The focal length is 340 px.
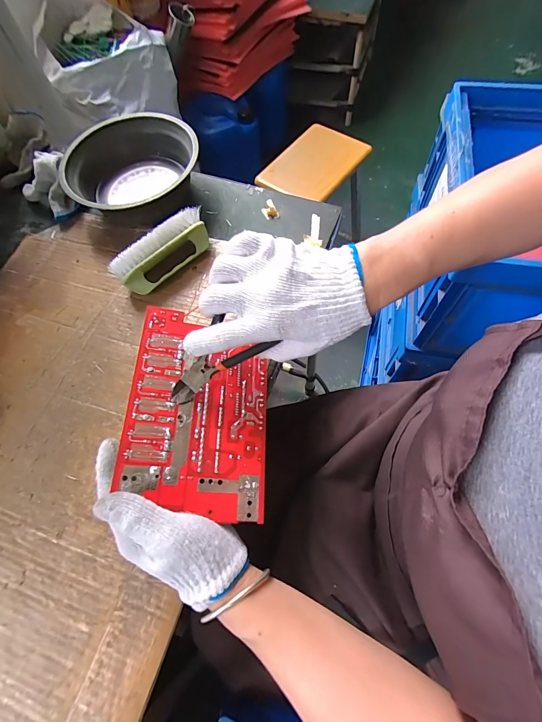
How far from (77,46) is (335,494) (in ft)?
3.773

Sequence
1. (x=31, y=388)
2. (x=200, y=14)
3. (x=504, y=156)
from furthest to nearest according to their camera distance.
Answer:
(x=200, y=14)
(x=504, y=156)
(x=31, y=388)

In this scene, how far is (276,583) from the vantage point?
29.1 cm

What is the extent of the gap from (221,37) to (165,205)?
109.1 centimetres

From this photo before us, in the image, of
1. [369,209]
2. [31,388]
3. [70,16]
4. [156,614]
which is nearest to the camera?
[156,614]

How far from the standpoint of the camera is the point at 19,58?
2.029 ft

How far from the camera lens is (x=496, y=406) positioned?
0.210 meters

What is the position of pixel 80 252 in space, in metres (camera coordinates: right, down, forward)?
(-0.269, -0.153, 0.478)

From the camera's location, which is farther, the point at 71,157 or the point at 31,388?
the point at 71,157

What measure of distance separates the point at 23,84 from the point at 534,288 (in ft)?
3.024

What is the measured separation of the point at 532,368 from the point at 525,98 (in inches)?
22.77

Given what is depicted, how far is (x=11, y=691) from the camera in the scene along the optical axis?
28.0cm

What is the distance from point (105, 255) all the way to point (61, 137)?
0.458 meters

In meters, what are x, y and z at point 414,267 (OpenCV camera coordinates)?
(0.111, -0.071, 0.260)

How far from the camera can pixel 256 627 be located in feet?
0.827

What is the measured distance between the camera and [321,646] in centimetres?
25.1

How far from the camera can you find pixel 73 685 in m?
0.279

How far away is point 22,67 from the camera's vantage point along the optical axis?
625 millimetres

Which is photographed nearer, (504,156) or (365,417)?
(365,417)

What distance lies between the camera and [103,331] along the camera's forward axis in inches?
16.72

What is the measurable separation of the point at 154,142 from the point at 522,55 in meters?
2.524

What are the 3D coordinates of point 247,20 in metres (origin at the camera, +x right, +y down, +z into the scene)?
(-0.079, -1.147, 1.141)

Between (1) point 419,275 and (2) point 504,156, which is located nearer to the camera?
(1) point 419,275
